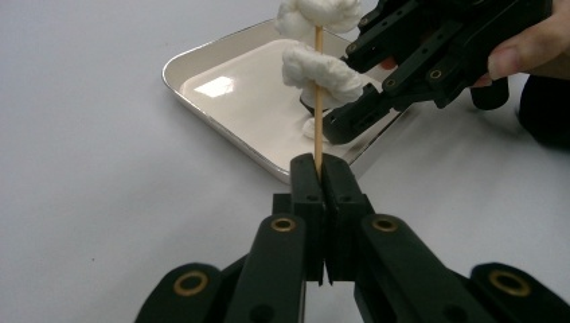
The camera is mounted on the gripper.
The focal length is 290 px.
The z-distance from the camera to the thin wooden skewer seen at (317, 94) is 11.3 cm.
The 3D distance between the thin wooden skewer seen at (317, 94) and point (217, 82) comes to 13.5 cm.
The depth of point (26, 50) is 23.3 cm.
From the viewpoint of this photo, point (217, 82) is 22.6 cm away.
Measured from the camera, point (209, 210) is 15.5 cm away.
